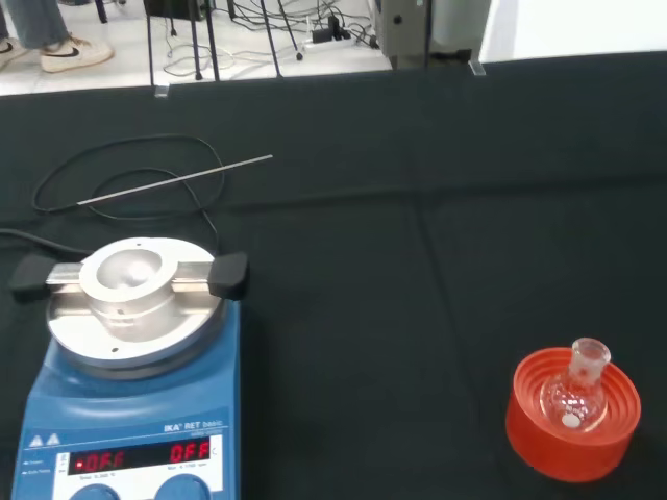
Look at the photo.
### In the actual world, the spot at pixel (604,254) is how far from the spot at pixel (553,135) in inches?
9.5 inches

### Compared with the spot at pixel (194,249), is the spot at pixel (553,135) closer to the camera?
No

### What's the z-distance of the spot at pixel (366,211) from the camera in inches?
29.7 inches

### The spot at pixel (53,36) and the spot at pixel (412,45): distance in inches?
58.7 inches

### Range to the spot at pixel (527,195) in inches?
30.3 inches

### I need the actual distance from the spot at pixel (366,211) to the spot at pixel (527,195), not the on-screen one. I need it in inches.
7.7 inches

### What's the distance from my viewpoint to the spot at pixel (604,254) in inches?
27.0 inches

